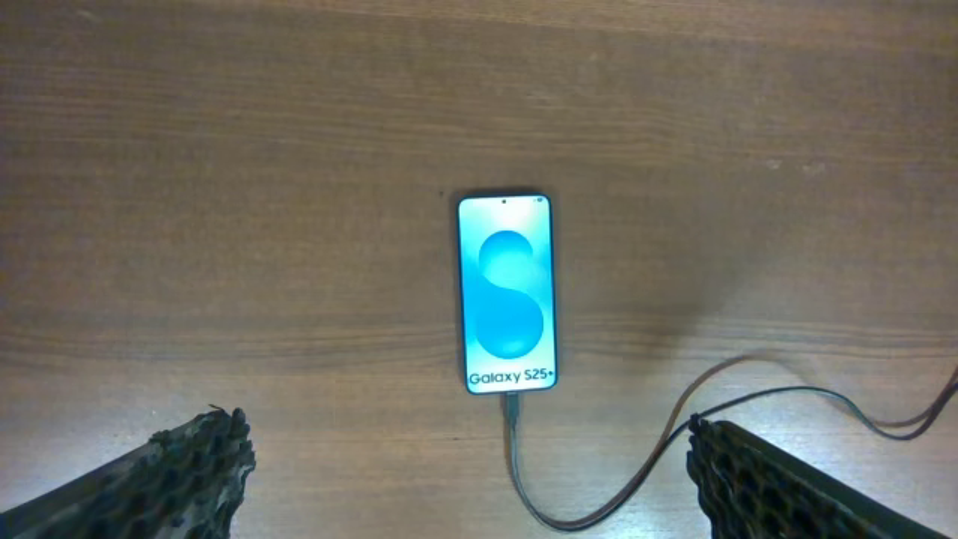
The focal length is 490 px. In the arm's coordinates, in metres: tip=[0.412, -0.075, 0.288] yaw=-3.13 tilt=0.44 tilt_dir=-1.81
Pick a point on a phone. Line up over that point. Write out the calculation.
Phone: at (506, 283)
Where the gripper would land: (434, 299)
Offset right in the image ≈ 0.057 m
Offset up in the image ≈ 0.013 m
Image right, in the arm's axes = (cos(yaw), sin(yaw)) = (cos(-3.13), sin(-3.13)) = (-1.000, -0.012)
Image up, in the arm's axes = (-sin(yaw), cos(yaw)) = (0.012, -1.000)
Move = offset right × image right + offset up × image up = 0.057 × (-1.000, -0.012) + 0.013 × (0.012, -1.000) = (-0.057, -0.014) m
Goal = tip + move = (0.412, -0.075) + (-0.057, -0.014) = (0.355, -0.089) m
Length of the move = √((-0.057)² + (-0.014)²) = 0.059 m
Already lined up (within 0.02 m)? 0.059 ≥ 0.02, so no
